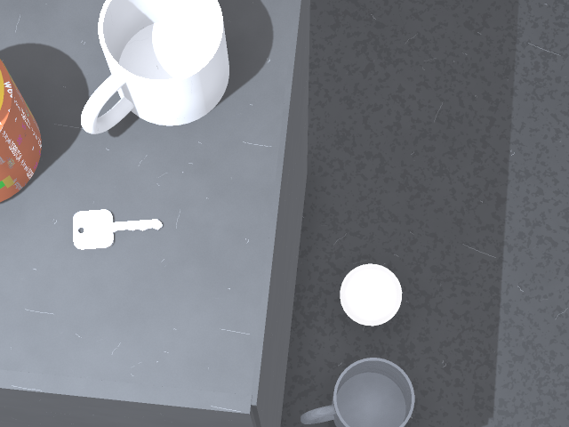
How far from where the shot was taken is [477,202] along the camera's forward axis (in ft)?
4.959

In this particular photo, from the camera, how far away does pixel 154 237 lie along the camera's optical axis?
85.9cm

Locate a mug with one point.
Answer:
[160,54]

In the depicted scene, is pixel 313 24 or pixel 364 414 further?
pixel 313 24

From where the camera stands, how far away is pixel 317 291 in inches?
58.46

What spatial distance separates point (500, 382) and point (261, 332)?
2.210 ft

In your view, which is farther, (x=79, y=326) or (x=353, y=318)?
(x=353, y=318)

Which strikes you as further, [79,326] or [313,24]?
[313,24]

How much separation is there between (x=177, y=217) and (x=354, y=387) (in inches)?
25.01

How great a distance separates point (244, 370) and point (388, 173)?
0.719 meters

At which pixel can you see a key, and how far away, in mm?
(104,229), 858 mm

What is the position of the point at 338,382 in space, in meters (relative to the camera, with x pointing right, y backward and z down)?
(0.056, -1.373, 0.177)

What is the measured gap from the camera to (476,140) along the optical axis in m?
1.532

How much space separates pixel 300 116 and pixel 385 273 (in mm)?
369

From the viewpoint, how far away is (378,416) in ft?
4.728

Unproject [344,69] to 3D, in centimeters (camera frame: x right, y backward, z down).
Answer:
(7.1, -155.9, -17.1)

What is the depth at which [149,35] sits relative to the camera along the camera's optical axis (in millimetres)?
894

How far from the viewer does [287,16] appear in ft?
2.956

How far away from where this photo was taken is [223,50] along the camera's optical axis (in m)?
0.835
